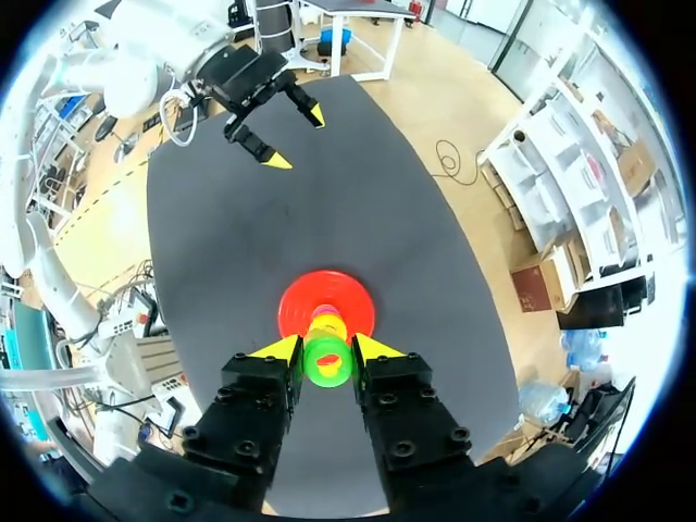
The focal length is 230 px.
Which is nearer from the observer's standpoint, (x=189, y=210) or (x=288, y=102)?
(x=189, y=210)

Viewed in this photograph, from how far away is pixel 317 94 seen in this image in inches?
20.95

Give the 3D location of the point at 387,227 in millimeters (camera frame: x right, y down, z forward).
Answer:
(104, -52, 448)

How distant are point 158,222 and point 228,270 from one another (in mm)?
249

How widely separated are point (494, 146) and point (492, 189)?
1.071 feet

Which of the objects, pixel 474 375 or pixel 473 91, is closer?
pixel 474 375

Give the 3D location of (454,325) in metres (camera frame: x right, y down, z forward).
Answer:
(0.240, 0.145, 0.405)

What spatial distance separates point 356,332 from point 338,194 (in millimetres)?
272

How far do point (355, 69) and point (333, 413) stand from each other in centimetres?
235.8

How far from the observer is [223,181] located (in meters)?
0.463

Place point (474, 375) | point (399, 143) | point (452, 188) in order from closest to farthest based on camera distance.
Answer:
point (474, 375) → point (399, 143) → point (452, 188)

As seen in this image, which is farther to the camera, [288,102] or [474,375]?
[288,102]

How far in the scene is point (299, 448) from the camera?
1.115 feet

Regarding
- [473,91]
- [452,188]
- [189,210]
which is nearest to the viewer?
[189,210]

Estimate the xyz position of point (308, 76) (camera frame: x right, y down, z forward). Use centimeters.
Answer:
(-24.3, -160.3, 161.4)

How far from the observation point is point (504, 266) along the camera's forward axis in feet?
4.013

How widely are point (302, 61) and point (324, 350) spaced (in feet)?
7.529

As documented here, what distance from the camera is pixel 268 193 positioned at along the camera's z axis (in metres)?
0.458

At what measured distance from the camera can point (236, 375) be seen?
70 mm

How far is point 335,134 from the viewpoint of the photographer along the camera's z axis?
497mm

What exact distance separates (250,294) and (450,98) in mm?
2252

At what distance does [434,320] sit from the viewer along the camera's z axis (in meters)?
0.408

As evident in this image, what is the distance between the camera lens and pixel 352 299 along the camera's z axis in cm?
39.4
